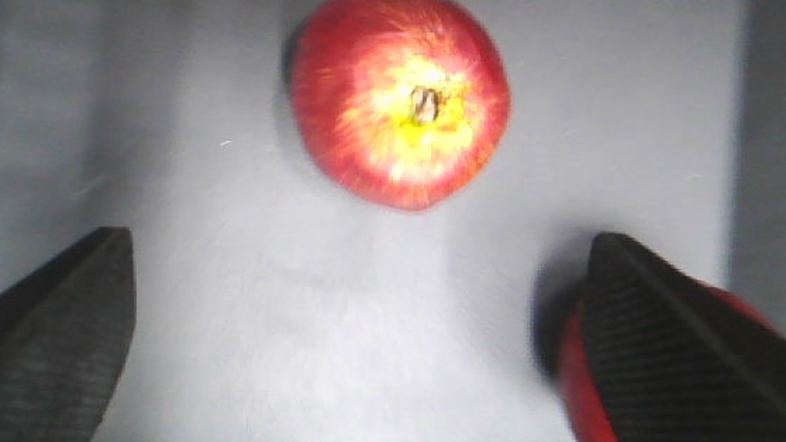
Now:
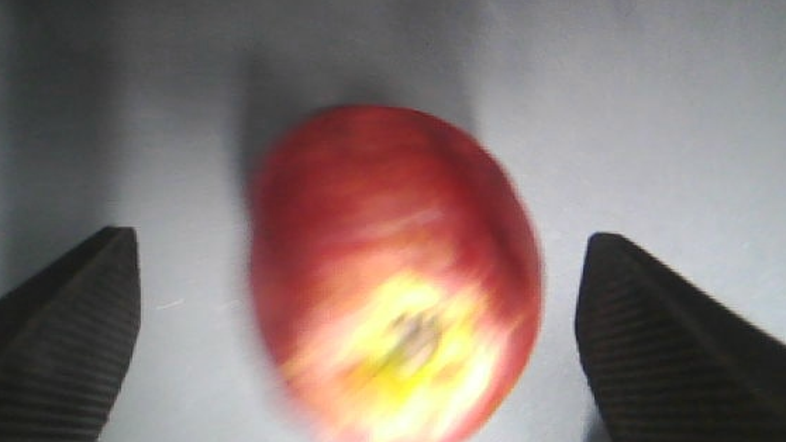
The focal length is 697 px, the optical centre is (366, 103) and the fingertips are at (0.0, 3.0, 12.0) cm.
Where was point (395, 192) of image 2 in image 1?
[411, 13]
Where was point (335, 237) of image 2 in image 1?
[370, 36]
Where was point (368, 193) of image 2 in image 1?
[392, 13]
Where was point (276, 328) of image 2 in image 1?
[323, 109]
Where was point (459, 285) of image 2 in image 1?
[455, 70]
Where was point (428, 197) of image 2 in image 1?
[434, 17]
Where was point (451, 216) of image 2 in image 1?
[449, 29]
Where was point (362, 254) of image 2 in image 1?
[389, 46]
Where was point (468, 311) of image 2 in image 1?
[461, 88]
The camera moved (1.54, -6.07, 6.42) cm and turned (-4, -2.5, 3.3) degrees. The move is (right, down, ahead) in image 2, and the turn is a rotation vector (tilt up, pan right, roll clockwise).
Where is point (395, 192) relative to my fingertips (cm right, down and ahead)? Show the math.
Same point in image 1: (411, 13)
Lens distortion: small
Corrected for the turn = (411, 13) rotated by (4, 2.5, -3.3) degrees = (436, -41)
Shift in y = -41 - 192 = -233 px
Pixels from centre = -41 - 103 = -144 px
Depth = (focal length · move down - pixels from centre · move ahead) / shift = (697 · (-6.07) - (-144) · 6.42) / (-233) = (-4230.79 - (-924.48)) / (-233) = -3306.31 / (-233) = 14.2 cm
Right of the camera = (x - centre x) · depth / focal length = (395 - 366) · 14.2 / 697 = 0.6 cm
Down from the camera = (y - centre y) · depth / focal length = (192 - 103) · 14.2 / 697 = 1.8 cm
Offset = (right, down, depth) - fingertips = (0.6, 1.8, 14.2) - (0.0, 3.0, 12.0) = (0.6, -1.2, 2.2) cm
Would closing now pinch that exact spot? no
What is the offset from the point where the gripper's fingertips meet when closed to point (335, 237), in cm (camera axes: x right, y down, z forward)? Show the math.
Same point in image 1: (370, 36)
Lens distortion: small
Corrected for the turn = (370, 36) rotated by (4, 2.5, -3.3) degrees = (395, -15)
Shift in y = -15 - 237 = -252 px
Pixels from centre = -15 - 103 = -118 px
Depth = (focal length · move down - pixels from centre · move ahead) / shift = (697 · (-6.07) - (-118) · 6.42) / (-252) = (-4230.79 - (-757.56)) / (-252) = -3473.23 / (-252) = 13.8 cm
Right of the camera = (x - centre x) · depth / focal length = (335 - 366) · 13.8 / 697 = -0.6 cm
Down from the camera = (y - centre y) · depth / focal length = (237 - 103) · 13.8 / 697 = 2.7 cm
Offset = (right, down, depth) - fingertips = (-0.6, 2.7, 13.8) - (0.0, 3.0, 12.0) = (-0.6, -0.3, 1.8) cm
Would closing now pinch that exact spot? no
